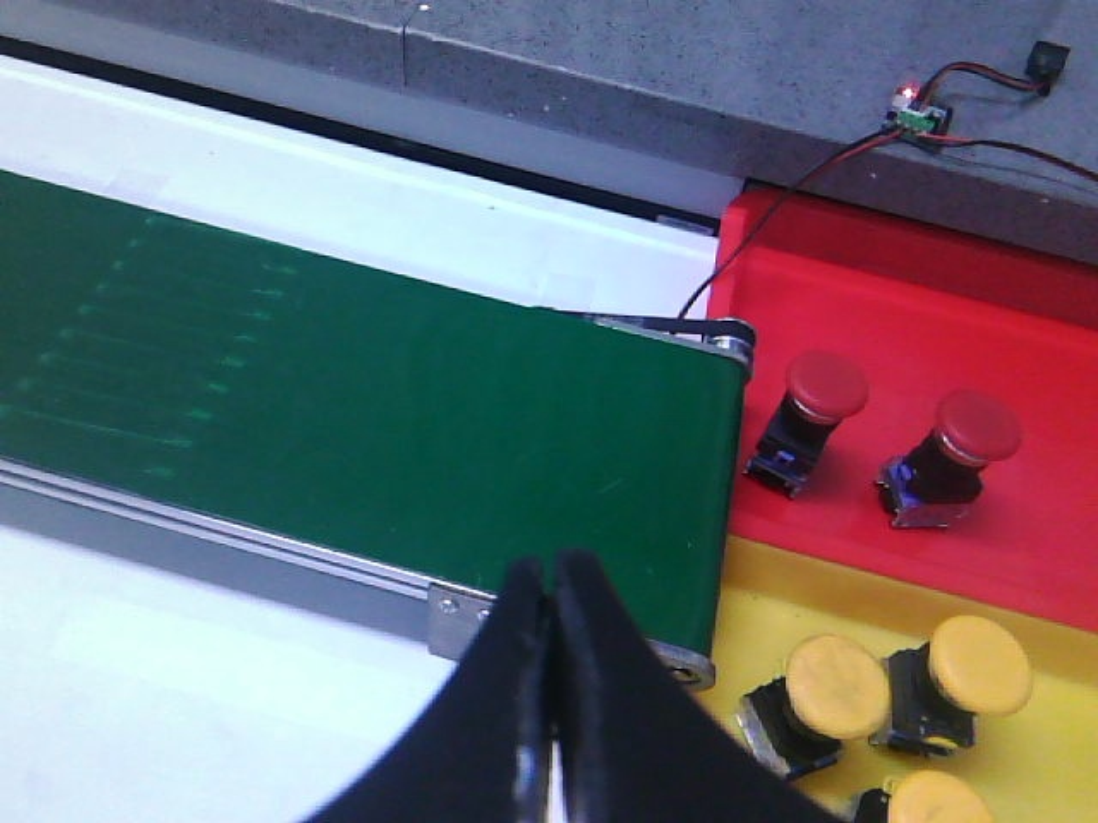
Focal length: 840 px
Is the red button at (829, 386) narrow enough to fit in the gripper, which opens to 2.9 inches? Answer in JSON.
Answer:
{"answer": true}
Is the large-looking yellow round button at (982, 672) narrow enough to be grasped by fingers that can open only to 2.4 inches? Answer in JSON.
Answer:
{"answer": true}
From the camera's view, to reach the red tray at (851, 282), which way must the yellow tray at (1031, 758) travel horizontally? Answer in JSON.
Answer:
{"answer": "left"}
